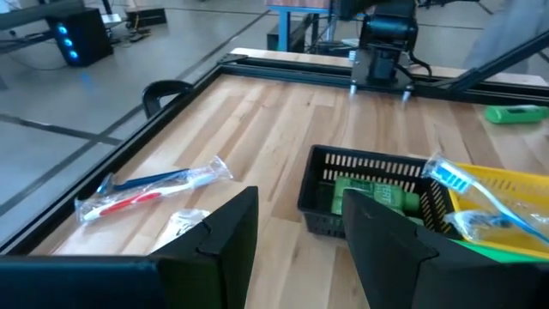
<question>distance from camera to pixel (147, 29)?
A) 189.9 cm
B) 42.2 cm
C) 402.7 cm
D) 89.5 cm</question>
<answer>C</answer>
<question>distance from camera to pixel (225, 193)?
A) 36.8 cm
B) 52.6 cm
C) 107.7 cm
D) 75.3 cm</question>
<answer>A</answer>
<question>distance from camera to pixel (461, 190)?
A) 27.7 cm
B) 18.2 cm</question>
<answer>A</answer>
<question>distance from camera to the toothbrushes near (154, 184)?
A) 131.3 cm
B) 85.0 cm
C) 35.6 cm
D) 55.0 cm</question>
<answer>C</answer>
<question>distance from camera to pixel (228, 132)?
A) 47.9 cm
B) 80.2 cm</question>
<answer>A</answer>
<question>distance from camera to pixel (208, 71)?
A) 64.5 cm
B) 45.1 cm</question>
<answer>A</answer>
